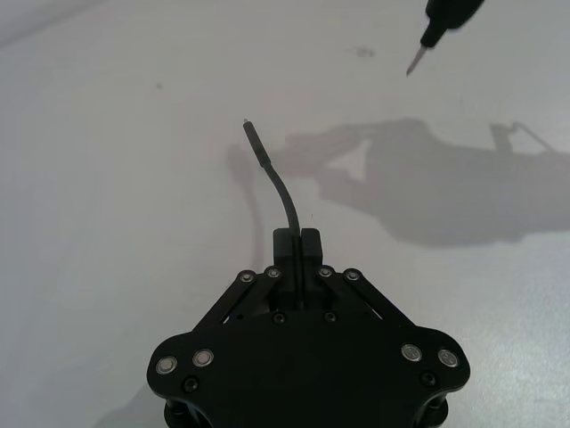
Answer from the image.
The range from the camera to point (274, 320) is 4.8 inches.
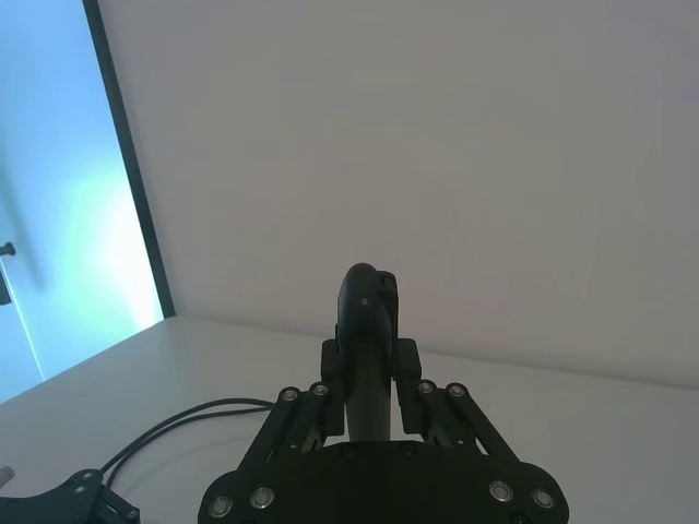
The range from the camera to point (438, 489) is 4.1 inches.
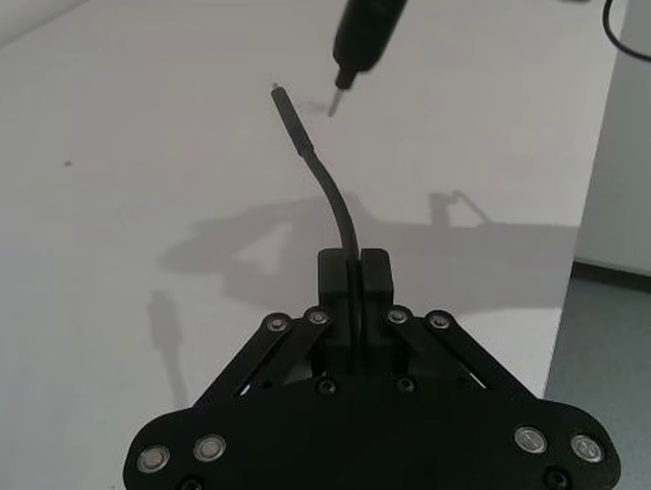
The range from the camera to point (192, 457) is 4.1 inches.
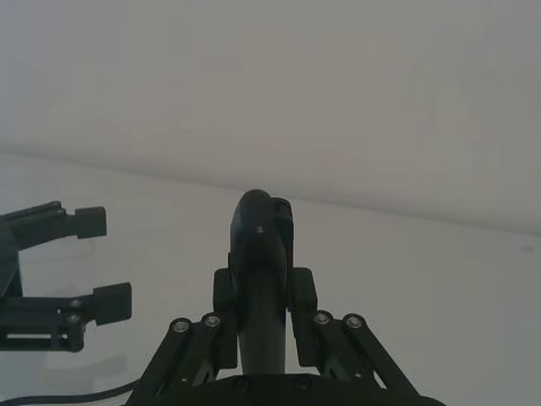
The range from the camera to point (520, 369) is 14.7 inches.
